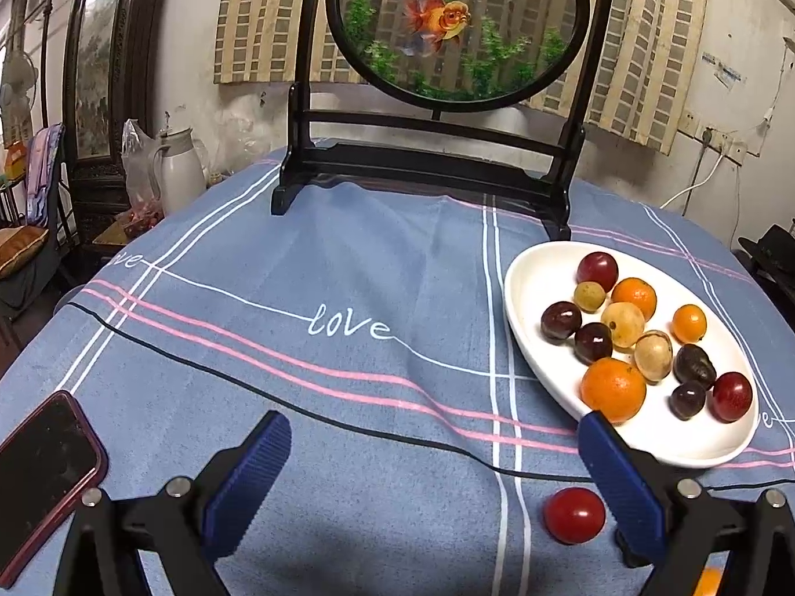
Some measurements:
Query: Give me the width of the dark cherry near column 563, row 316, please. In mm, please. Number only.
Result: 32
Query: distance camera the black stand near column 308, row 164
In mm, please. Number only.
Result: 416
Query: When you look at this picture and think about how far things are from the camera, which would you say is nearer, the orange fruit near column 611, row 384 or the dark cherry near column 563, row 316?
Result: orange fruit
